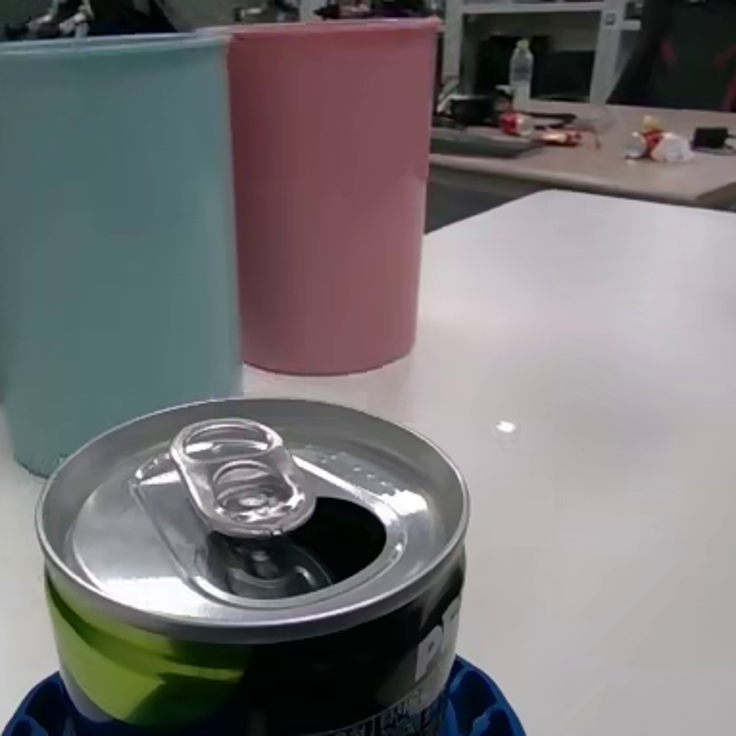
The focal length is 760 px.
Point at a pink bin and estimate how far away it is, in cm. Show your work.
Pixel: (331, 150)
Opposite edges: (334, 24), (334, 373)
Apparent span = 373 − 24 = 349 px
Real span ≈ 22.1 cm
Distance from the camera = focal length × real span / apparent span = 760 × 22.1 / 349 = 48.1 cm
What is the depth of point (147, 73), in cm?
33.1
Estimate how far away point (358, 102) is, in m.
0.448
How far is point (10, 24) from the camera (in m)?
6.418
